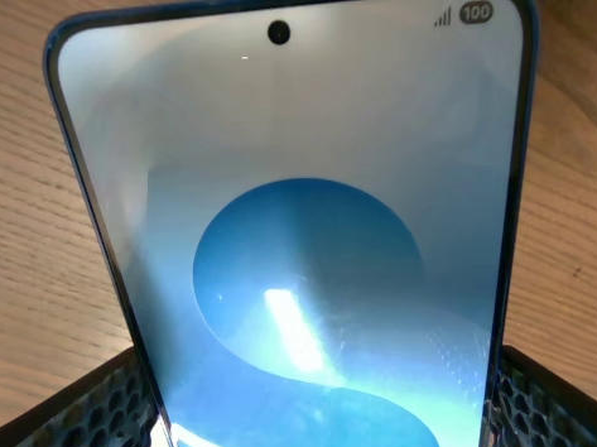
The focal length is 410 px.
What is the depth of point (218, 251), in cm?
7.7
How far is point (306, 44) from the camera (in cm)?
6.4
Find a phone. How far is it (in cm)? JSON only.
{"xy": [294, 131], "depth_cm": 6.9}
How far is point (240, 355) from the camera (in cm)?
8.5
